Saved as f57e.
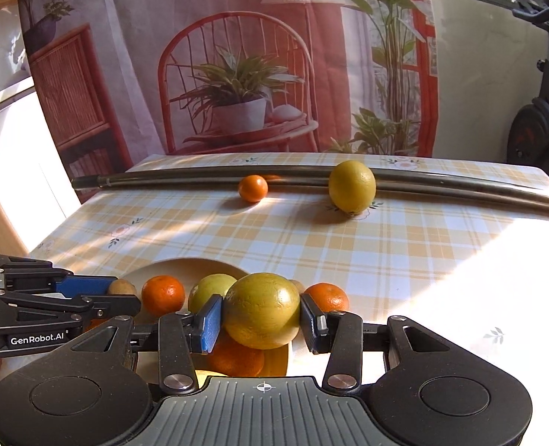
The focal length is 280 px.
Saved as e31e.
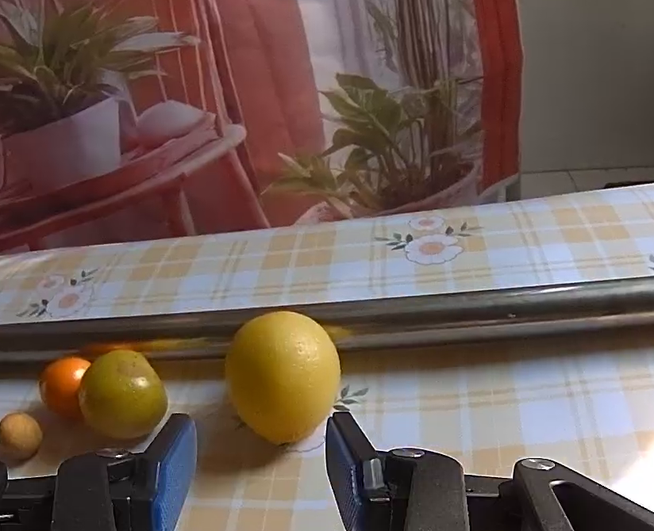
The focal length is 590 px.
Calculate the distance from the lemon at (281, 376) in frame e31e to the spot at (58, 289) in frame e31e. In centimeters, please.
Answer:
Close to 25.9 centimeters.
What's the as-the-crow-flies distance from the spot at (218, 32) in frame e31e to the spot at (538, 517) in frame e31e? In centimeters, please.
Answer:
Around 68.9 centimeters, point to point.
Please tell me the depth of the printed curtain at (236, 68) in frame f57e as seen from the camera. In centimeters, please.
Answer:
It's roughly 62.0 centimeters from the lens.
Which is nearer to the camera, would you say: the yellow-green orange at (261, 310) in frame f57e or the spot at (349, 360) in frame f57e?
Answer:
The spot at (349, 360) in frame f57e, by the look of it.
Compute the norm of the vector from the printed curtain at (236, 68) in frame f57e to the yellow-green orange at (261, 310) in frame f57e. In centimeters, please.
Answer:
Around 66.3 centimeters, point to point.
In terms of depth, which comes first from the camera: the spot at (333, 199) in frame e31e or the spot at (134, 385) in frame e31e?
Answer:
The spot at (134, 385) in frame e31e, by the look of it.
